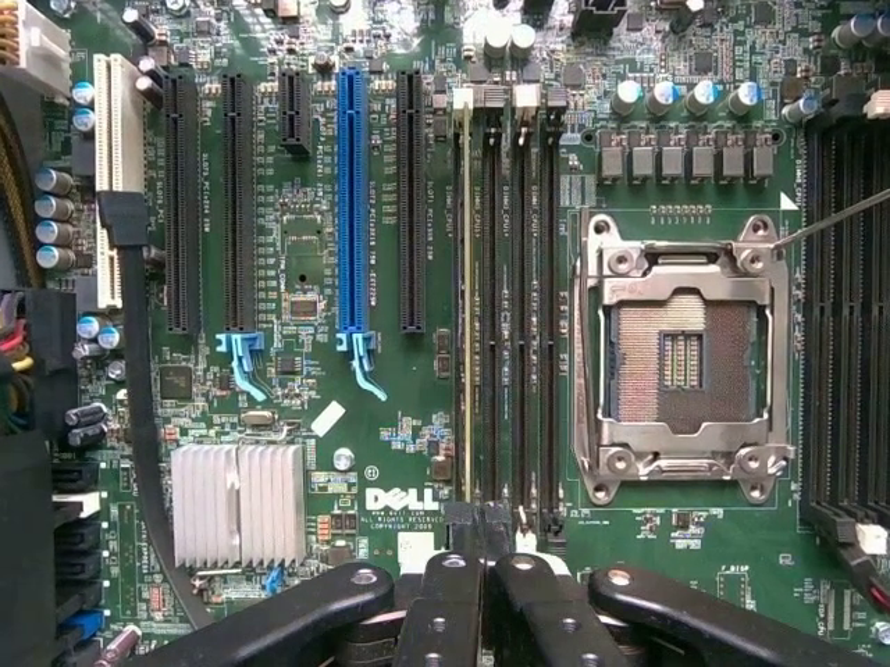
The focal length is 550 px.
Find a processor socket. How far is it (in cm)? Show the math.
Location: (682, 332)
Opposite edges: (682, 243), (682, 481)
Size in the image = 481 - 243 = 238 px
Physical size: about 8.3 cm
Distance = focal length * physical size / size in the image = 550 * 8.3 / 238 = 19.2 cm
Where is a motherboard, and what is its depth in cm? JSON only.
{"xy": [465, 263], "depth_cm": 18.8}
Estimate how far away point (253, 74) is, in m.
0.196
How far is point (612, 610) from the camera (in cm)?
9.5
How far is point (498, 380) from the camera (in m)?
0.193
